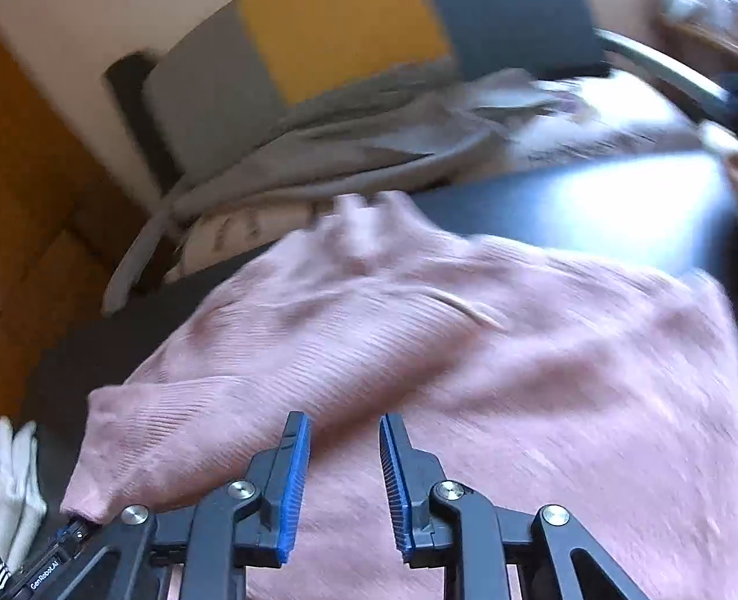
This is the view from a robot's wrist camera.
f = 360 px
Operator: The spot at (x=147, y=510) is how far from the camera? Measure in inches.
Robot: 2.0 in.
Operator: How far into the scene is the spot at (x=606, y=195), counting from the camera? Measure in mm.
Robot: 193 mm.
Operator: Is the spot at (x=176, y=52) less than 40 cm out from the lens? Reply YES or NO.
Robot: NO.
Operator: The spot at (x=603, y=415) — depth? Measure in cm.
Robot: 12.1 cm.
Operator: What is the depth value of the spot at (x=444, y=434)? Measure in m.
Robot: 0.144 m.
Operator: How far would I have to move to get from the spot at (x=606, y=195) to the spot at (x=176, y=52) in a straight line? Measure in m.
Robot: 0.899 m.
